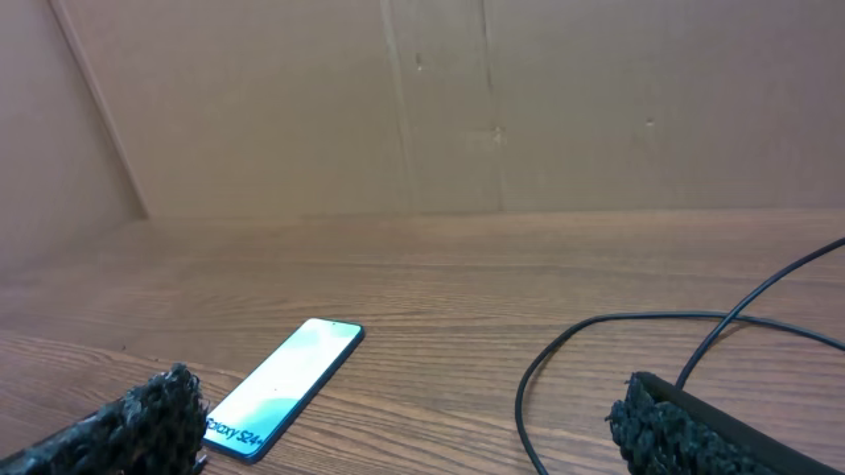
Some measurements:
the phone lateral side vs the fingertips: left
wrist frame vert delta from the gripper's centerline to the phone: 207 mm down
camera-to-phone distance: 349 mm
